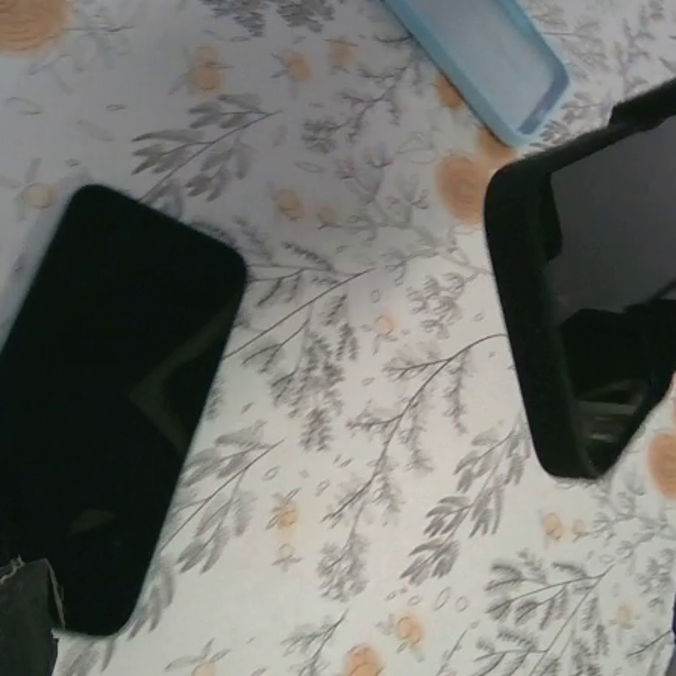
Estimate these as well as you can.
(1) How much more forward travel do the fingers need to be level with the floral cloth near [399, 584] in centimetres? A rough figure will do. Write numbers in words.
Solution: Fourteen centimetres.
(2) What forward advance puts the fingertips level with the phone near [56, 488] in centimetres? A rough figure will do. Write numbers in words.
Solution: Ten centimetres.
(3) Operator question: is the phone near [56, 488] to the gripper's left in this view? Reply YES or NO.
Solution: YES.
